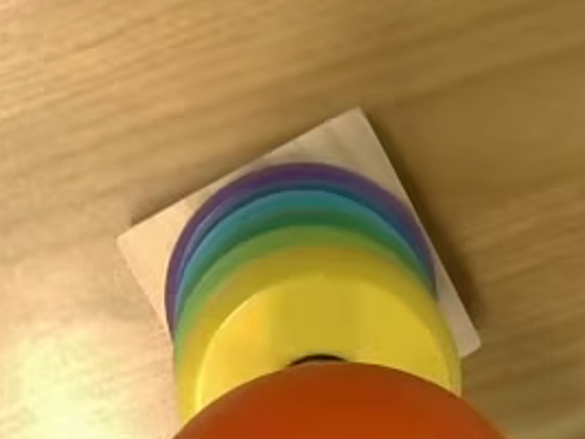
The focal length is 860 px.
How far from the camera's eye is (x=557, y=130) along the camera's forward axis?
27.7 centimetres

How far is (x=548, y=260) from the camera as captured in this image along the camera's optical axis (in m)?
0.280

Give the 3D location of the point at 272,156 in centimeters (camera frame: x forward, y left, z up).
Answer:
(26.8, 0.6, 1.9)

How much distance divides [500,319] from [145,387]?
0.120 metres

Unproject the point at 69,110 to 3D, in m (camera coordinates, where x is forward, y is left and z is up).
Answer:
(0.274, 0.069, 0.033)

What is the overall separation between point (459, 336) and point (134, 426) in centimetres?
11.1

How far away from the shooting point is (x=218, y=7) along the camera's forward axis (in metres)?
0.272

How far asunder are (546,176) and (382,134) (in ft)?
0.182

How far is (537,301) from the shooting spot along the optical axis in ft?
0.923

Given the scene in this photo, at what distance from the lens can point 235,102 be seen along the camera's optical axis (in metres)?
0.274

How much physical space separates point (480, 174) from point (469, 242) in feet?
0.073

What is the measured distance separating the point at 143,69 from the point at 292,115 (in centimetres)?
4.8

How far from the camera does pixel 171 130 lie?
0.275m

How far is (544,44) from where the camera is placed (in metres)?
0.275

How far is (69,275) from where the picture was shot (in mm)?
278

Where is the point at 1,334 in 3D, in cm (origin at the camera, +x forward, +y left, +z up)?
(27.9, 9.4, -3.8)

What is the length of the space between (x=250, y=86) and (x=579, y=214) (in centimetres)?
11.4

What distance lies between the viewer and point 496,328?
0.282 m
